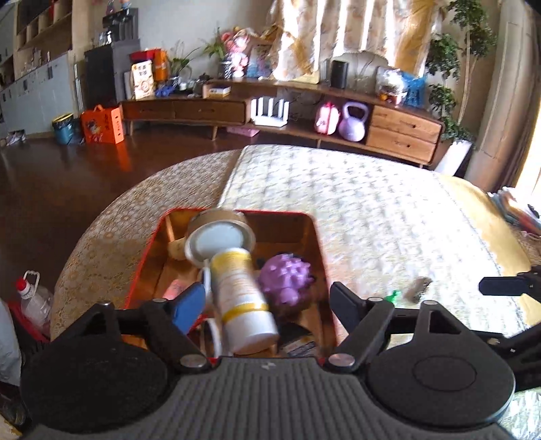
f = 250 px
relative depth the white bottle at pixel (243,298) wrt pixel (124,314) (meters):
0.134
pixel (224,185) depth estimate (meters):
0.465
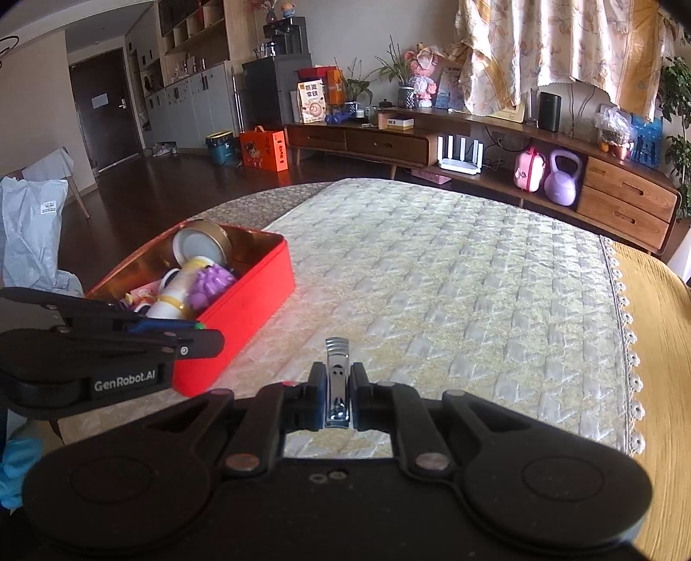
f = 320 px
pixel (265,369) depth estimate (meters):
0.276
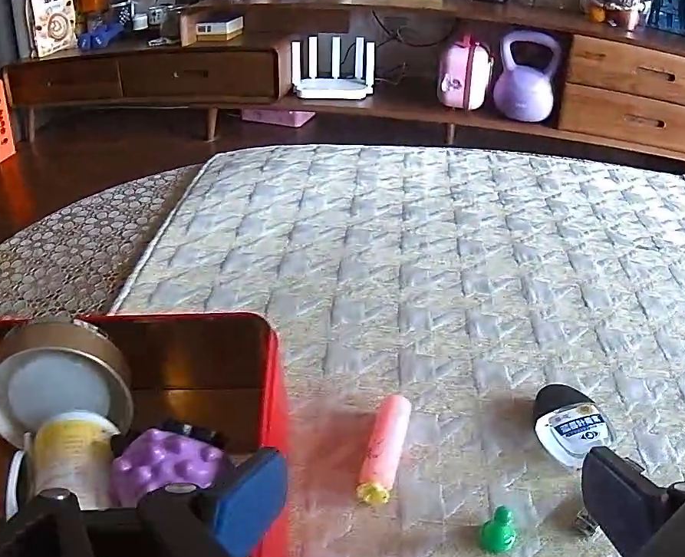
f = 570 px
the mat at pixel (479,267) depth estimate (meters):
0.411
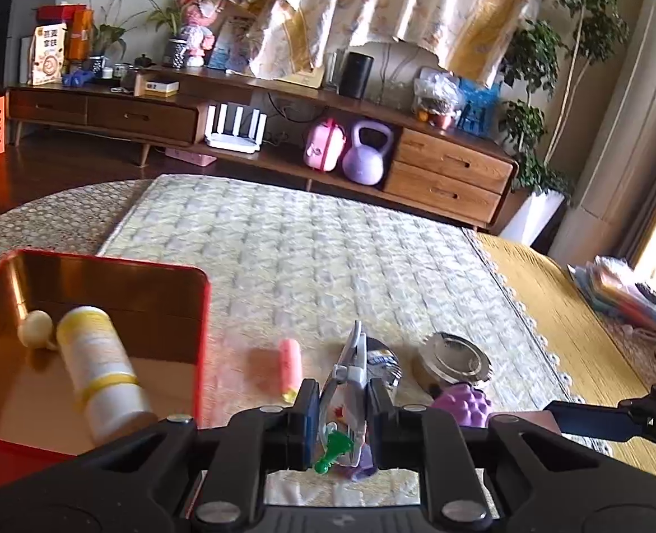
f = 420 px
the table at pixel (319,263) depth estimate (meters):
0.499
